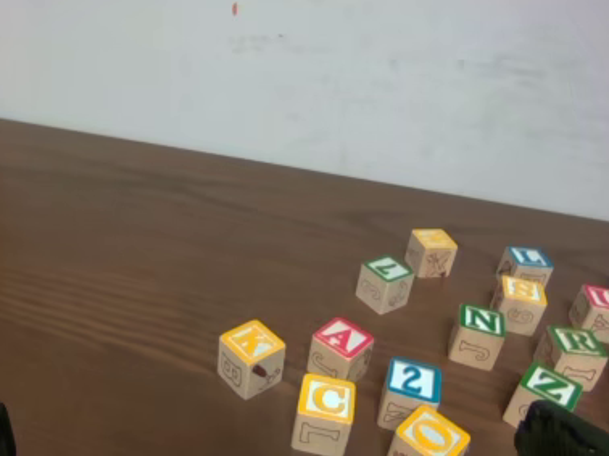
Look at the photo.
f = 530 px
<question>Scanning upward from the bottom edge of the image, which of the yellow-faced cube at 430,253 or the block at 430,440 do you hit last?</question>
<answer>the yellow-faced cube</answer>
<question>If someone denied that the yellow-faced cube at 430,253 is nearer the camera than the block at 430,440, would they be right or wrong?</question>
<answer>right</answer>
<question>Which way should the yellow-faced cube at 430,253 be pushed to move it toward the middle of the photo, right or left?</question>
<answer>left</answer>
